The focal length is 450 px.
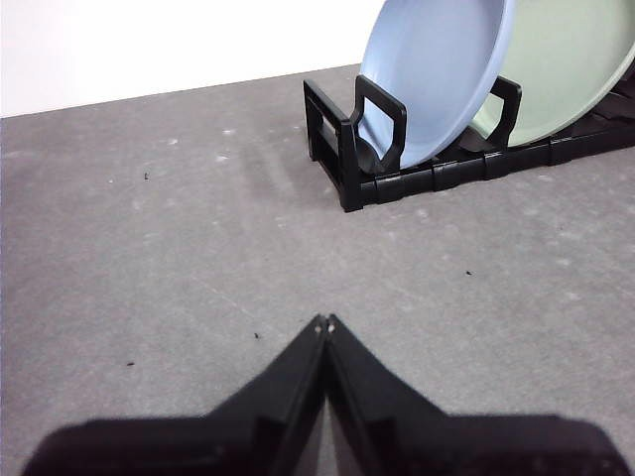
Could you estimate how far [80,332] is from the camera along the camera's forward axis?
0.931 ft

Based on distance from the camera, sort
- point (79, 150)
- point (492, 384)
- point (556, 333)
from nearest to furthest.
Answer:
point (492, 384) → point (556, 333) → point (79, 150)

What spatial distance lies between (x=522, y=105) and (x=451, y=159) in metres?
0.090

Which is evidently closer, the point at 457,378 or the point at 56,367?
the point at 457,378

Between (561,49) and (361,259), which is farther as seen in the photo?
(561,49)

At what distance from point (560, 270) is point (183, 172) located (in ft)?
1.148

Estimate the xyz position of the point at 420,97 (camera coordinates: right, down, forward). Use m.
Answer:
(0.085, -0.126, 0.404)

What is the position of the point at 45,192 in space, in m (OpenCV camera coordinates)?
(-0.272, -0.045, 0.440)

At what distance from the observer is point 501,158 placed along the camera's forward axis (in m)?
0.397

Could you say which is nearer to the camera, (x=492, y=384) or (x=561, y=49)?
(x=492, y=384)

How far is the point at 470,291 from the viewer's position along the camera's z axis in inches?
11.41

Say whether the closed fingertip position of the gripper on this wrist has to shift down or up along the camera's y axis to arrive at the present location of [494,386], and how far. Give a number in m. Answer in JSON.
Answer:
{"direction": "down", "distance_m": 0.049}

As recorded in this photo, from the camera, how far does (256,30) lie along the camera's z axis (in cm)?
67.8

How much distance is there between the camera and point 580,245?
319 millimetres

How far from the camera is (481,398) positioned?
0.228 meters

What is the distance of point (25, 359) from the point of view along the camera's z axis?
269mm

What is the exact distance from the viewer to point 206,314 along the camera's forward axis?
28.9 centimetres

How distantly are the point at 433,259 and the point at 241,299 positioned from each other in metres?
0.136

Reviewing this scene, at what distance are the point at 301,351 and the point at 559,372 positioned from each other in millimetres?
188

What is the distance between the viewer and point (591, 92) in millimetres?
363

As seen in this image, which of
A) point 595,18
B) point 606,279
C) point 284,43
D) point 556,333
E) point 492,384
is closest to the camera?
point 492,384

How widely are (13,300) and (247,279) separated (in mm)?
162

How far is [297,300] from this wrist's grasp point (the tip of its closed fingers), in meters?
0.163

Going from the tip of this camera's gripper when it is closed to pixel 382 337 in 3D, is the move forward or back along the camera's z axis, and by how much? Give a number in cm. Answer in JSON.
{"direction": "forward", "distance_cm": 13.2}

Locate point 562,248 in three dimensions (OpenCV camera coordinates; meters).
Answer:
(0.166, 0.007, 0.317)

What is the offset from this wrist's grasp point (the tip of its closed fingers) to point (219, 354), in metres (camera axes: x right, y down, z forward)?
(-0.061, 0.041, 0.130)

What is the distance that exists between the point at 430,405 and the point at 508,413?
163mm
